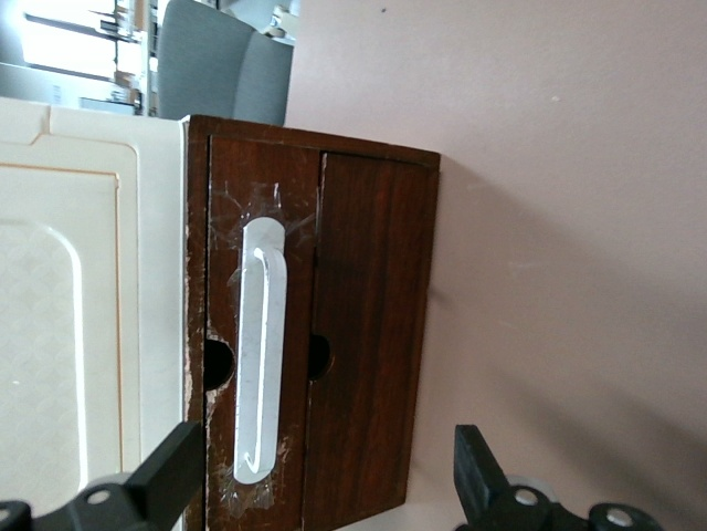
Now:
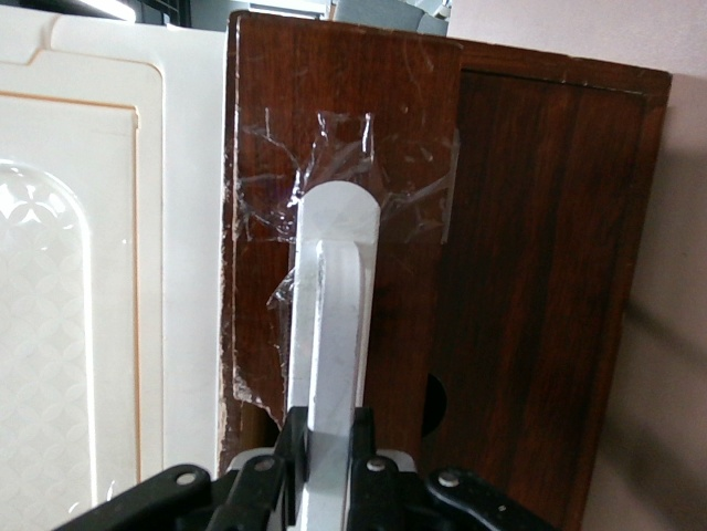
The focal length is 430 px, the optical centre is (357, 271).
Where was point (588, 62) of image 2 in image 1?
[399, 148]
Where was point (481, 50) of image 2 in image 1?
[342, 141]
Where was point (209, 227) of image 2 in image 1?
[172, 255]
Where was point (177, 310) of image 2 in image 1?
[149, 314]
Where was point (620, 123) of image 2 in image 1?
[417, 181]
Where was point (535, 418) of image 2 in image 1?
[384, 356]
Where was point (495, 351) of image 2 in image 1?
[360, 317]
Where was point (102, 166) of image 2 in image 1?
[90, 215]
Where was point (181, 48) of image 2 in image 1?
[149, 133]
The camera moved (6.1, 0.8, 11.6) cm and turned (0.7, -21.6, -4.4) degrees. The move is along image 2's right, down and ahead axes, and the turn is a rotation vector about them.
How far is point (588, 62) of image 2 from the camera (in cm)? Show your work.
In image 1: (399, 148)
Lens distortion: small
Without the rotation = (399, 148) rotated by (-0.7, 21.6, 4.4) degrees = (588, 150)
Shift in y = 150 - 62 = 88 px
Pixels from centre = 150 - 271 = -121 px
Depth = (focal length * move down - pixels from centre * move ahead) / shift = (430 * 0.8 - (-121) * 11.6) / 88 = (344 - (-1403.6)) / 88 = 1747.6 / 88 = 19.9 cm
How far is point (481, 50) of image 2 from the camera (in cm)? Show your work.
In image 1: (342, 141)
Lens distortion: small
Without the rotation = (342, 141) rotated by (-0.7, 21.6, 4.4) degrees = (521, 144)
Shift in y = 144 - 50 = 94 px
Pixels from centre = 144 - 271 = -127 px
Depth = (focal length * move down - pixels from centre * move ahead) / shift = (430 * 0.8 - (-127) * 11.6) / 94 = (344 - (-1473.2)) / 94 = 1817.2 / 94 = 19.3 cm
